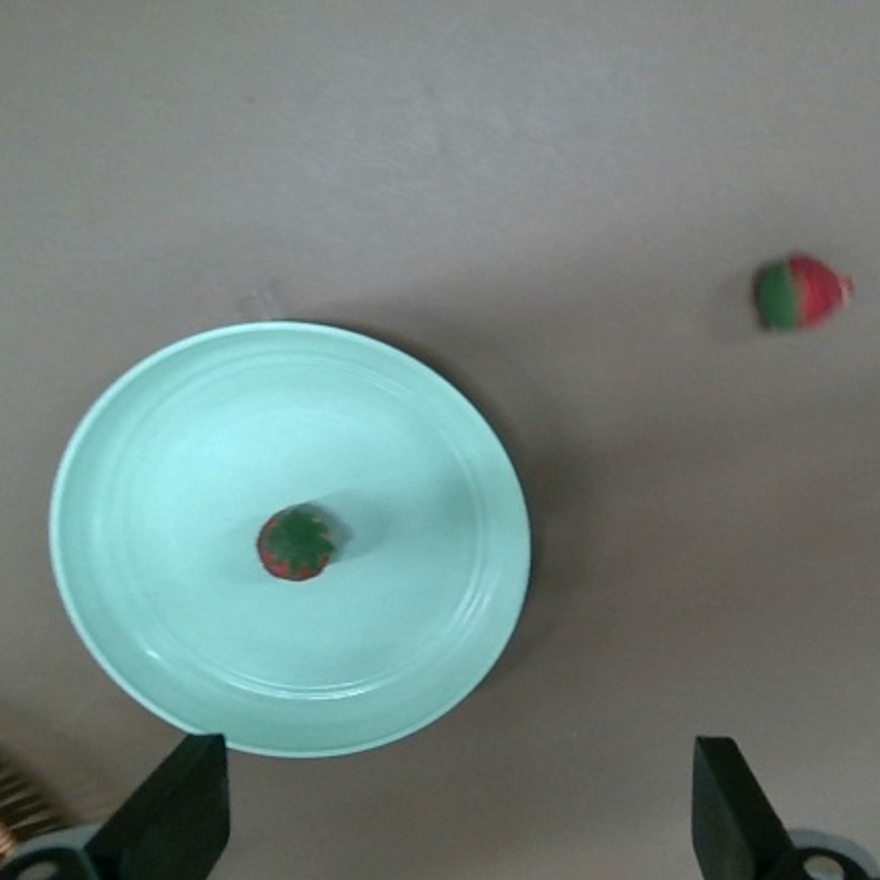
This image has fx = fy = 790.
Input: Which border of the frame, left or right, lies nearest the strawberry at <295, 547>?
Output: Left.
Input: Is less or more of the strawberry at <295, 547> found on the photo's left half than on its right half?
Output: More.
